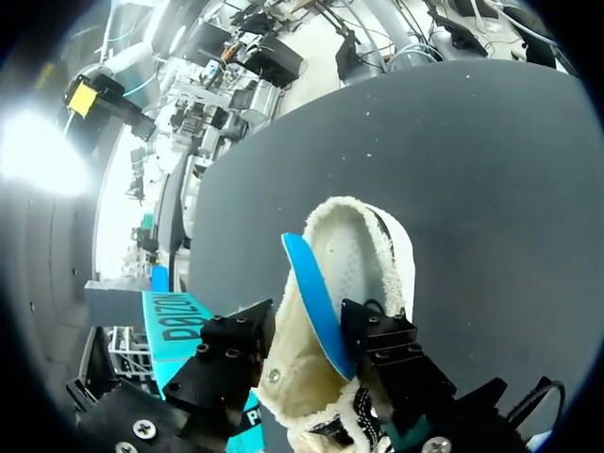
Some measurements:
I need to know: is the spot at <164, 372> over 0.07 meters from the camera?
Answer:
yep
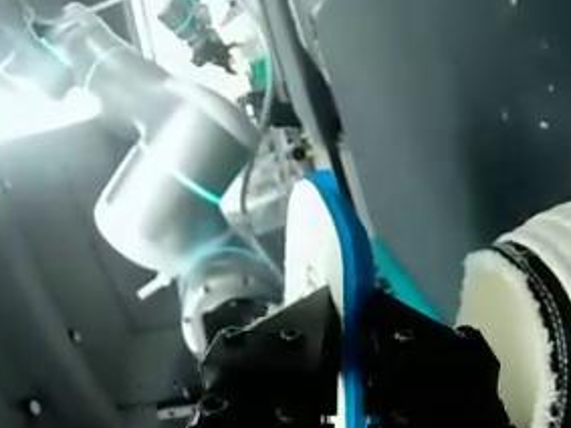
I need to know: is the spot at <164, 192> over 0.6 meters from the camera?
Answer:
nope
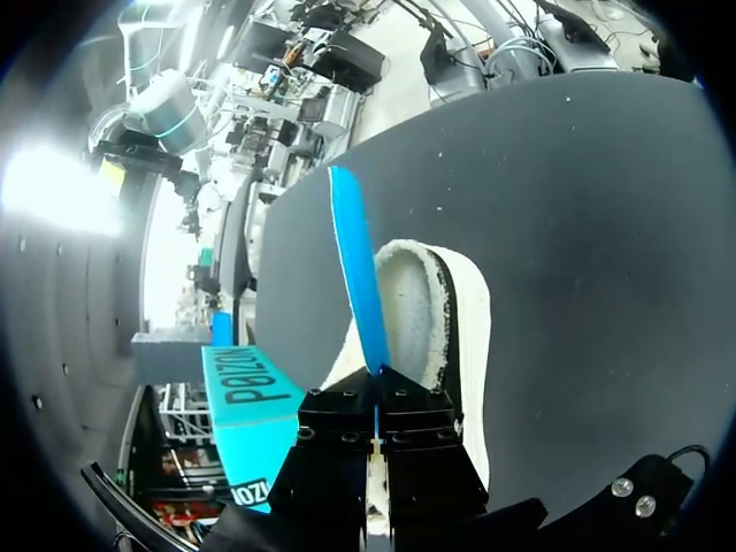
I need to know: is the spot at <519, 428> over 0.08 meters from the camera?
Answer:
yep
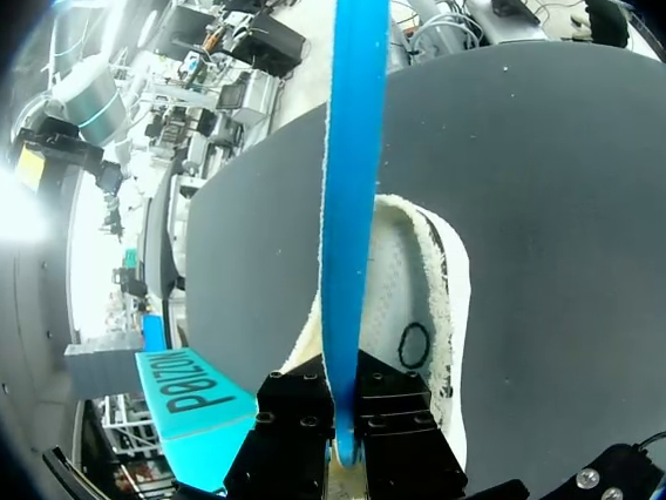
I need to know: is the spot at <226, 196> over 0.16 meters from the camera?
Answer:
yep
